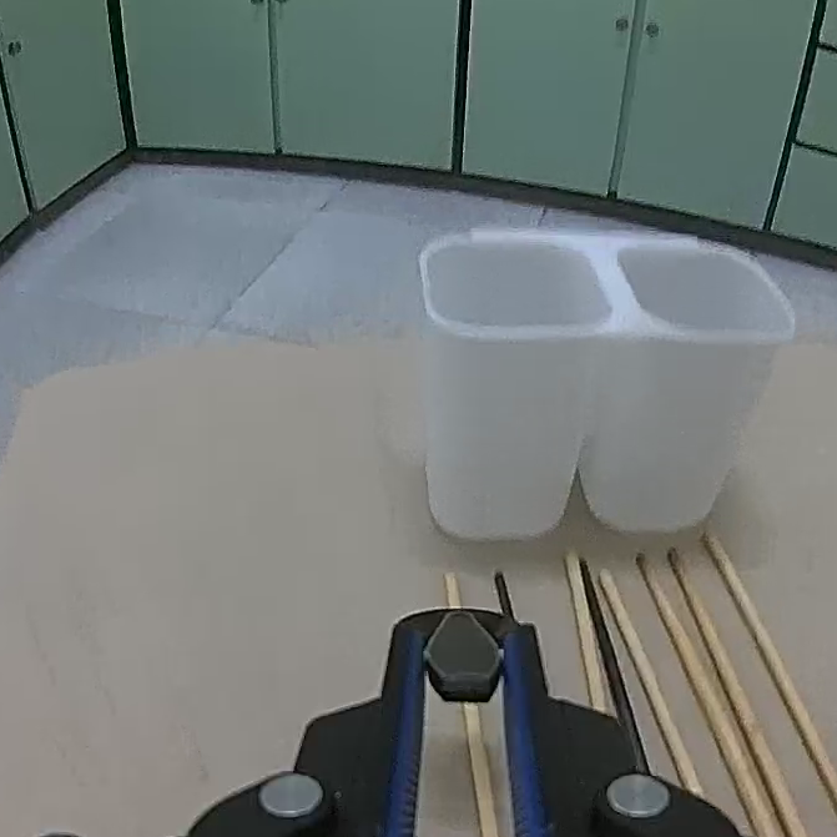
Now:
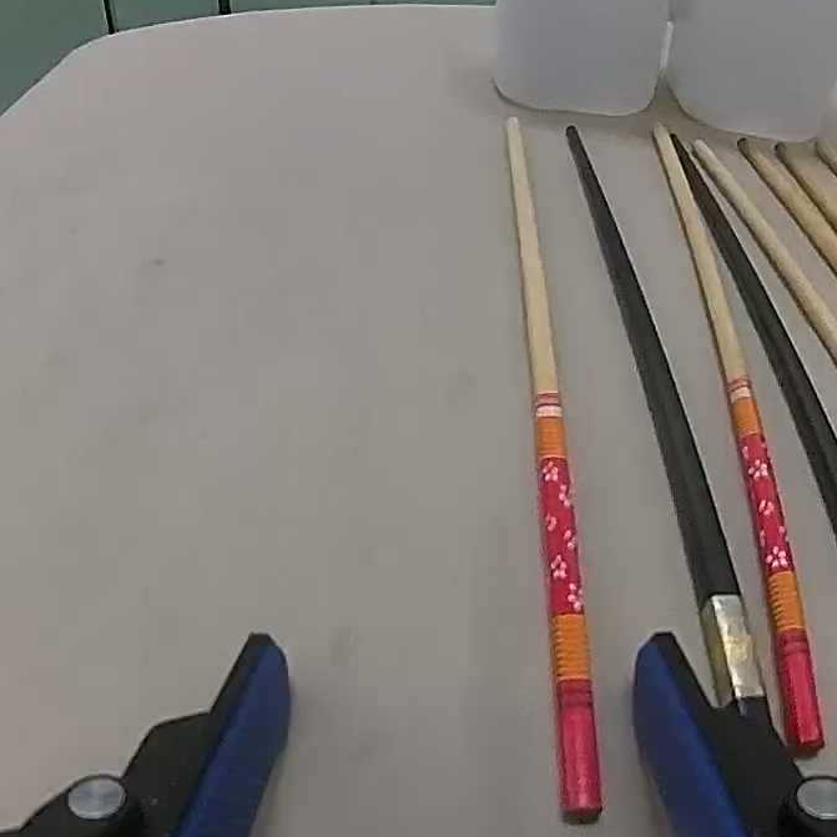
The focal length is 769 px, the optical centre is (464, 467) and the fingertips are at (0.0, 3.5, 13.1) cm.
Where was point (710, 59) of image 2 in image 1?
[615, 482]
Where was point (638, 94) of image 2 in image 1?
[553, 510]
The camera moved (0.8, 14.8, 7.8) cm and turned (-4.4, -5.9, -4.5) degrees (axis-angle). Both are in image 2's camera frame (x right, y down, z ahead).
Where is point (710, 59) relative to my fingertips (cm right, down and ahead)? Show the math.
In image 1: (615, 482)
Lens distortion: too large to triangulate
Estimated depth ~ 25.9 cm
Right of the camera ~ 9.6 cm
Down from the camera ~ -16.0 cm
Offset = (right, down, depth) - fingertips = (9.6, -16.0, 25.9) - (0.0, 3.5, 13.1) = (9.6, -19.5, 12.8) cm
Is that point where the fingertips would close? no
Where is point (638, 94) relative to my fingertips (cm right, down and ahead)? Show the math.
In image 1: (553, 510)
Lens distortion: too large to triangulate
Estimated depth ~ 27.1 cm
Right of the camera ~ 6.8 cm
Down from the camera ~ -14.6 cm
Offset = (right, down, depth) - fingertips = (6.8, -14.6, 27.1) - (0.0, 3.5, 13.1) = (6.8, -18.1, 14.0) cm
Is that point where the fingertips would close? no
